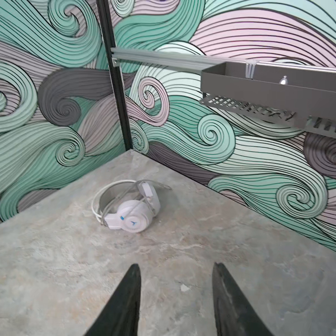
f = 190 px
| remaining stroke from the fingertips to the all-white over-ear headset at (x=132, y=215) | 33.5 cm |
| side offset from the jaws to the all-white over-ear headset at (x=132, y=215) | Left: 11.2 cm |
